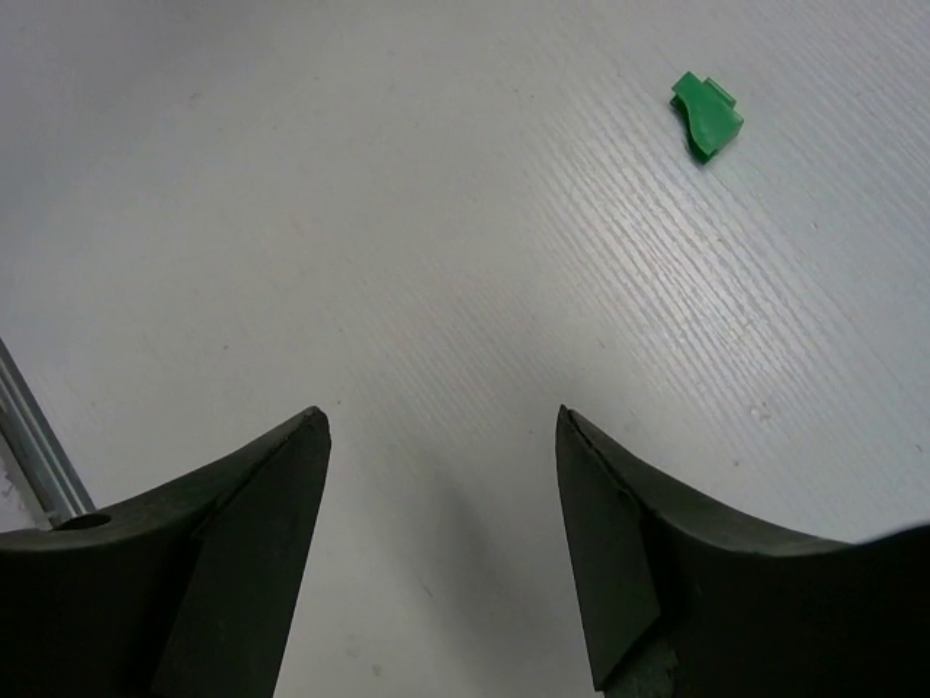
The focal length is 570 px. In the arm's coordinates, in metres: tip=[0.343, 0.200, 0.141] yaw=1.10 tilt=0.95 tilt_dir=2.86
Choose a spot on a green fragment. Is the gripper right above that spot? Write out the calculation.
Green fragment: at (705, 105)
Spot straight below the gripper: (521, 401)
Gap right in the image ~ 0.081 m
Gap up in the image ~ 0.125 m
Image right, in the arm's axes = (cos(yaw), sin(yaw)) = (cos(1.10), sin(1.10)) = (0.454, 0.891)
Image up, in the arm's axes = (-sin(yaw), cos(yaw)) = (-0.891, 0.454)
Move = gap right * image right + gap up * image up = 0.081 * (0.454, 0.891) + 0.125 * (-0.891, 0.454) = (-0.075, 0.129) m
Target = tip + move = (0.343, 0.200) + (-0.075, 0.129) = (0.268, 0.329) m
Distance to move = sqrt((-0.075)**2 + 0.129**2) = 0.149 m
Lined up (within 0.02 m)? 0.149 >= 0.02, so no
